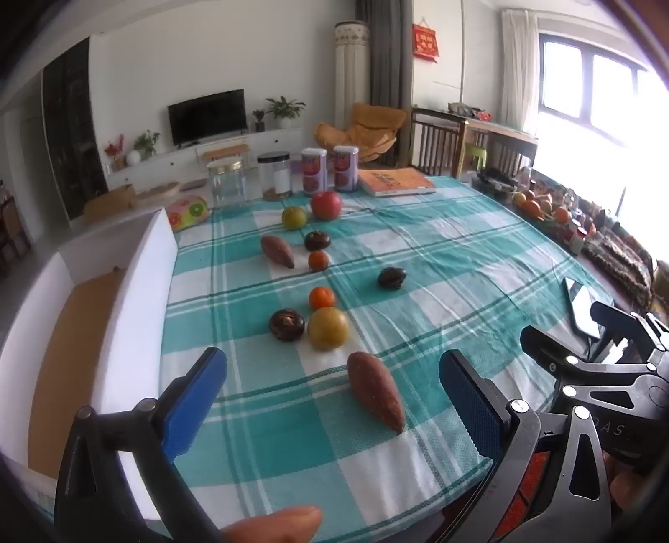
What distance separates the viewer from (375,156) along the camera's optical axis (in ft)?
6.142

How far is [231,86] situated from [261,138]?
29.35 inches

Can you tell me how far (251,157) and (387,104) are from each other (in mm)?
1569

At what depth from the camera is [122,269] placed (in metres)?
0.407

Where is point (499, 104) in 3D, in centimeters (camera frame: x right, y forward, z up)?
(224.2, 230.0, 229.4)

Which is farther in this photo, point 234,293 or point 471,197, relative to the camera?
point 471,197

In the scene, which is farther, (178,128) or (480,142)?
(480,142)

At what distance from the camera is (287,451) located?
0.659 ft

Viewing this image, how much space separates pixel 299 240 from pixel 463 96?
10.137ft

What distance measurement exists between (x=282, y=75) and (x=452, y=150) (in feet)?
6.489

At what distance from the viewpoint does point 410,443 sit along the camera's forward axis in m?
0.203

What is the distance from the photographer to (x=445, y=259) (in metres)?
0.435

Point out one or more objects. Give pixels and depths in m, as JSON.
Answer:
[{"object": "checked cloth", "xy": [439, 251], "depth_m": 0.453}]

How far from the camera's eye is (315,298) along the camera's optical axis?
332 millimetres

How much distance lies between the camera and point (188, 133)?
2.183m

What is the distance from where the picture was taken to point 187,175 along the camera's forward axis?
2.345 m

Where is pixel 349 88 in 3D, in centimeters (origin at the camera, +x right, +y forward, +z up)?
(20.1, 225.9, 204.0)

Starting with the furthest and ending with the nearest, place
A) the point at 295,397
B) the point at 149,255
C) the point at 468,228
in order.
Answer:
the point at 468,228, the point at 149,255, the point at 295,397
